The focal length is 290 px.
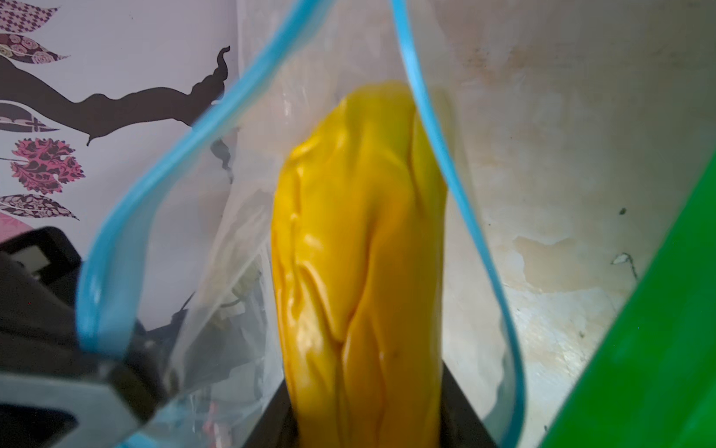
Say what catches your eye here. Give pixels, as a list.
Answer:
- orange food (359, 248)

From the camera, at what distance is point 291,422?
0.237 feet

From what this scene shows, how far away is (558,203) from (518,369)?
9.2 centimetres

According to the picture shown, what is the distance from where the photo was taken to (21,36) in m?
0.409

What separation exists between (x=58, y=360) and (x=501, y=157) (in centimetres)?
19.8

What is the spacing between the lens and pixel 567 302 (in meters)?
0.154

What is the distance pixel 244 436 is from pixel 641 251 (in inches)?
18.80

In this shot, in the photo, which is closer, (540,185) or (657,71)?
(657,71)

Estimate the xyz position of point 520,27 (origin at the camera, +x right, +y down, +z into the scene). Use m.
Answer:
(0.094, -0.106, 0.158)

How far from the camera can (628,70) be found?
12.5 cm

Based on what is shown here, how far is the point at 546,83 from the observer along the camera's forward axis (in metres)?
0.151

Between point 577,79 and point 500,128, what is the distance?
43 mm

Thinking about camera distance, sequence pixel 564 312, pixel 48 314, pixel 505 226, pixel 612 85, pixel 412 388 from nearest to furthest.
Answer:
pixel 412 388, pixel 48 314, pixel 612 85, pixel 564 312, pixel 505 226

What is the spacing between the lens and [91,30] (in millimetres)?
444

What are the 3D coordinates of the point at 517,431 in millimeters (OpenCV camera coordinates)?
(94, 113, 178)

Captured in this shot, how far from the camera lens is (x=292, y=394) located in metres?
0.066

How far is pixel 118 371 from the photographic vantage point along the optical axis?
6.9 centimetres

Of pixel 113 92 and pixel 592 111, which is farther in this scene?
pixel 113 92
